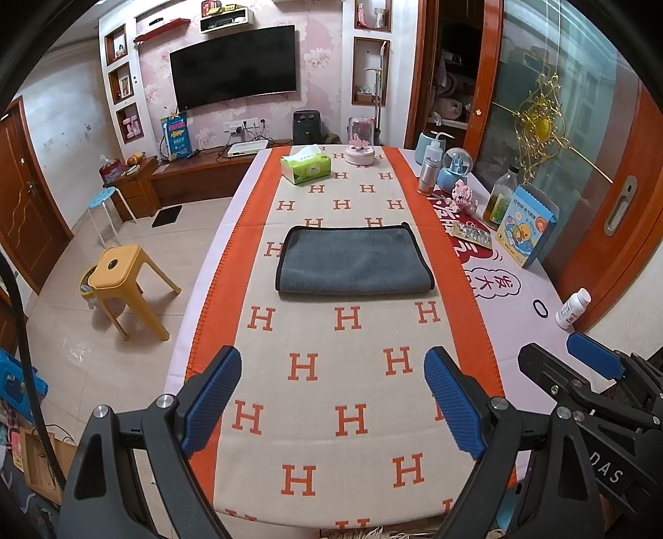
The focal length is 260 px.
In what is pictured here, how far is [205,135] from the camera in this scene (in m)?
1.919

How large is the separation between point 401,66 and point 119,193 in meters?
2.634

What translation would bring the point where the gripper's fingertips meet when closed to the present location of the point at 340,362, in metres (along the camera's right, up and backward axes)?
(0.016, -0.093, -0.251)

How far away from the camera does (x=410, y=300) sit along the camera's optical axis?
46.0 centimetres

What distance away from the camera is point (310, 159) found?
2.346 ft

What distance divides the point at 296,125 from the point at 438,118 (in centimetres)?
108.9

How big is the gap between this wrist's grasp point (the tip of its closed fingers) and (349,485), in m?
0.272

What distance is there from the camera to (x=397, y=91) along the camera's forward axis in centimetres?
159.1

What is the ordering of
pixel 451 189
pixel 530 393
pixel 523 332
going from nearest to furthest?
pixel 530 393 → pixel 523 332 → pixel 451 189

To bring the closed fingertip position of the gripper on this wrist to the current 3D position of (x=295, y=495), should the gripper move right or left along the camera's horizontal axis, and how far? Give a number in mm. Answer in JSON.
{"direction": "left", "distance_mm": 46}

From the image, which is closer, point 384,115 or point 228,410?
point 228,410

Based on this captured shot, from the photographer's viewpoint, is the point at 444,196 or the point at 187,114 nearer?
the point at 444,196

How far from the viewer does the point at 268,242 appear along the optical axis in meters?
0.561

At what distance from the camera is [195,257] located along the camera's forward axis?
5.208 ft

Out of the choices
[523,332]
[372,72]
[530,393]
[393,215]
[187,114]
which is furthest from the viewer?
[187,114]

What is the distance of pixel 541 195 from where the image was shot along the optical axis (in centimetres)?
42.2

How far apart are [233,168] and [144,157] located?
42.49 inches

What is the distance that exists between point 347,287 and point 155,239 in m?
1.987

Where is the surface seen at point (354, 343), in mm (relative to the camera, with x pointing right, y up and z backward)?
(39, -101, -404)

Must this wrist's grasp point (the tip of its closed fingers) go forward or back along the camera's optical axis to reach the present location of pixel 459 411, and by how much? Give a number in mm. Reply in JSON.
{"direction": "back", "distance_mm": 55}

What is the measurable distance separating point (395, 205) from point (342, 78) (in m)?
1.687

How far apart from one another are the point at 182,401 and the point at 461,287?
0.525m

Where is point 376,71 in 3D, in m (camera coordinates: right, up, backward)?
(0.365, 1.651, -1.483)

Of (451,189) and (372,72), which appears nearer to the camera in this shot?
(451,189)

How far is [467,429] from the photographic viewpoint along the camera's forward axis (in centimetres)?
6.7

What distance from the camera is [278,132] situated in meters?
1.985

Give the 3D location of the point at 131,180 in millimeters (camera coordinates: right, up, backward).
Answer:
(-1769, 895, -1629)
